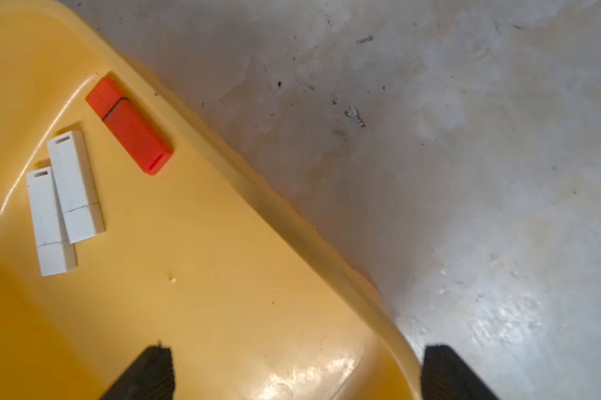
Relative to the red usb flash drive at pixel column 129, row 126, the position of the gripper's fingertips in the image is lower.
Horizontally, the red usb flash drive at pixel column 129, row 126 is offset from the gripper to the left.
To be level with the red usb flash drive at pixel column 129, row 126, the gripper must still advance 12.0 cm.
